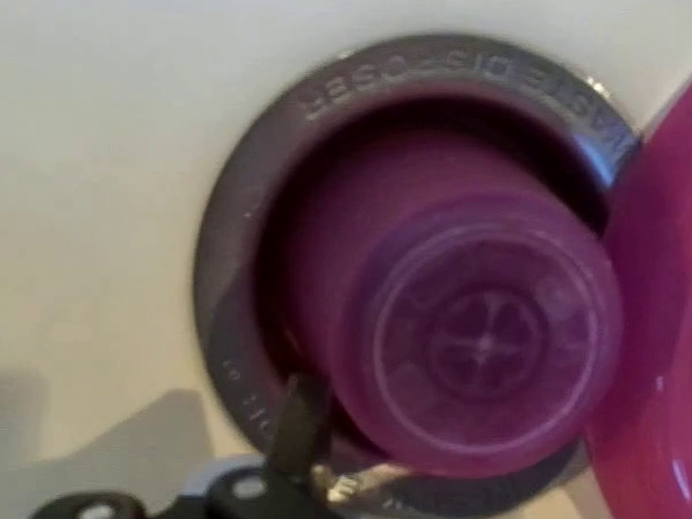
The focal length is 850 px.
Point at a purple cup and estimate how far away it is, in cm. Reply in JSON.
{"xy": [453, 300], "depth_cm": 15.5}
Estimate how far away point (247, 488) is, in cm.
11.5
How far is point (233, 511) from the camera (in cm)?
11.0
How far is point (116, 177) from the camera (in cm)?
18.0
